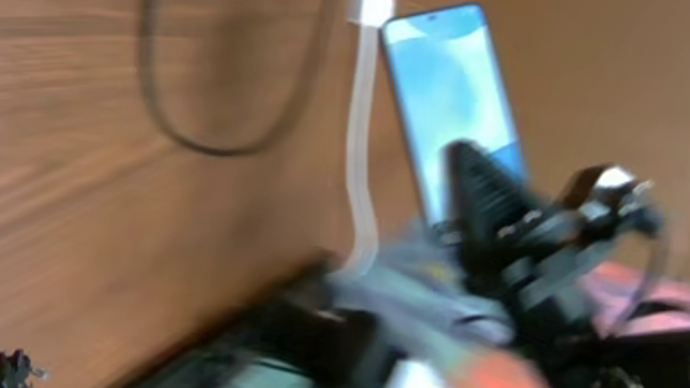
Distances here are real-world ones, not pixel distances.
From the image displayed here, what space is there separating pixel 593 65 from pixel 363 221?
44.1 centimetres

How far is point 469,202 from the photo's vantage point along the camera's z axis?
0.387 metres

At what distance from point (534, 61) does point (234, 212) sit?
0.625m

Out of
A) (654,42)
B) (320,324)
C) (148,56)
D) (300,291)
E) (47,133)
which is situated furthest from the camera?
(654,42)

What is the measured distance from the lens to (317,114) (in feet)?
2.147

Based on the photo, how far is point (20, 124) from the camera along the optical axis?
34.3 centimetres

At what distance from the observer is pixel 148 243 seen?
1.539ft

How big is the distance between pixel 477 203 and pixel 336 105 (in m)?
0.338

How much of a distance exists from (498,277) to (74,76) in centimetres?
30.0

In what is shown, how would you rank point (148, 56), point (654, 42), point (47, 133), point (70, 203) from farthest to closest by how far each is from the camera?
point (654, 42)
point (148, 56)
point (70, 203)
point (47, 133)

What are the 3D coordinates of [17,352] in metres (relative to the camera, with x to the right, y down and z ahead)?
(-0.220, 0.107, 0.380)

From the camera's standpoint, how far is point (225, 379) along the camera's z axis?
0.583 m

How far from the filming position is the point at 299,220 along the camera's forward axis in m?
0.685

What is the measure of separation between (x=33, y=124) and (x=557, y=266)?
13.19 inches

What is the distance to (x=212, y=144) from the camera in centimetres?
50.8

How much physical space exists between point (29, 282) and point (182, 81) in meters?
0.186

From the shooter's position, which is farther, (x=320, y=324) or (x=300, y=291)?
(x=300, y=291)

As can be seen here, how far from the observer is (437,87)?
409mm

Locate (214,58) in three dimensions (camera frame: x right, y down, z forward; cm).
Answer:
(-10.9, -11.3, 48.1)

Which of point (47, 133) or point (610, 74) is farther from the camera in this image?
point (610, 74)

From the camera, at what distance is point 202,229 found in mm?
527

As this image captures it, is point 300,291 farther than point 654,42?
No

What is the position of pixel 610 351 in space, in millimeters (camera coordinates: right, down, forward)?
(165, 98, 370)
